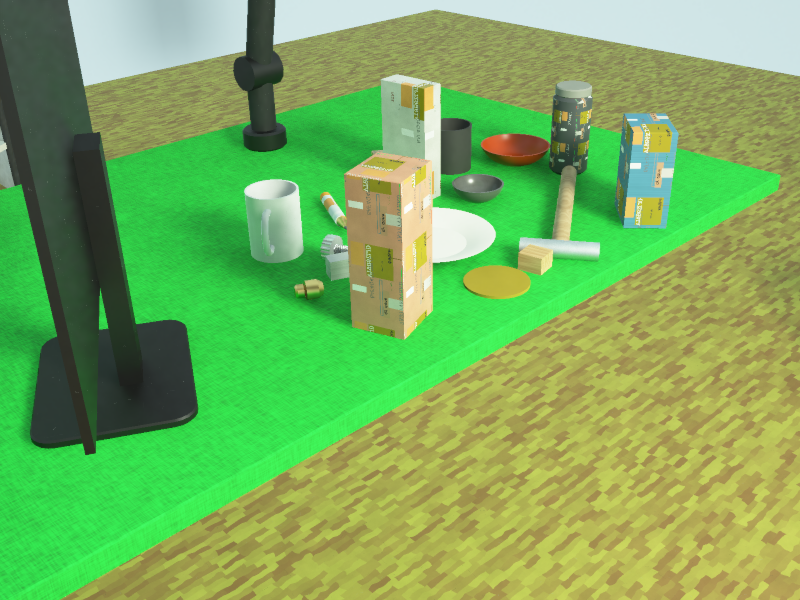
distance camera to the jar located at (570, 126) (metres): 1.5
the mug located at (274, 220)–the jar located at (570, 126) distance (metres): 0.6
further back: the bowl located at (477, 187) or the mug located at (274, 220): bowl
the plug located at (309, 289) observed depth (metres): 1.2
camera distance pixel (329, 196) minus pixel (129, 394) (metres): 0.5
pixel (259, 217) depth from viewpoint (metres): 1.3
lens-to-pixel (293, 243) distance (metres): 1.3
